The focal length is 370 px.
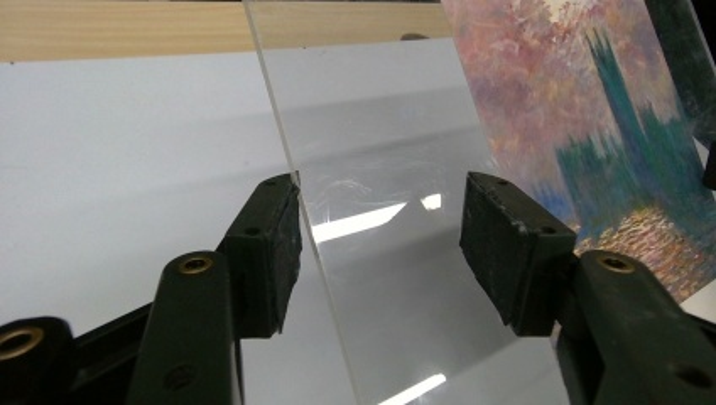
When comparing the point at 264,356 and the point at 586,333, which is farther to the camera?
the point at 264,356

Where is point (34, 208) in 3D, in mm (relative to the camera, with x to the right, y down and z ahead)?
(-167, 3, 188)

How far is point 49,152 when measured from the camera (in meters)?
0.207

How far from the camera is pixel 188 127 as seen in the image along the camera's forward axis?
0.797ft

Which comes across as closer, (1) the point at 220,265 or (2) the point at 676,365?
(2) the point at 676,365

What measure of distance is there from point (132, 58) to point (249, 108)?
91 millimetres

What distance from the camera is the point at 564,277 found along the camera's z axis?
7.5 centimetres

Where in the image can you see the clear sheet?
(380,108)

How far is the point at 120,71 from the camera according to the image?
9.92 inches

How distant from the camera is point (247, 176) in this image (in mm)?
234

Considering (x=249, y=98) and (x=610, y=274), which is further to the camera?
(x=249, y=98)

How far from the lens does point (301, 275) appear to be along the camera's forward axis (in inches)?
8.21

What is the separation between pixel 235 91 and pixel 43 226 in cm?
14.6

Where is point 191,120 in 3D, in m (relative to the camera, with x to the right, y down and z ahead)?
(-0.111, -0.055, 0.246)

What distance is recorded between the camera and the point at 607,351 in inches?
2.18

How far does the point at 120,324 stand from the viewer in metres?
0.063

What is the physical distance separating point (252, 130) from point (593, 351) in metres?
0.236

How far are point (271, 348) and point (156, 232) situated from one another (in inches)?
3.52
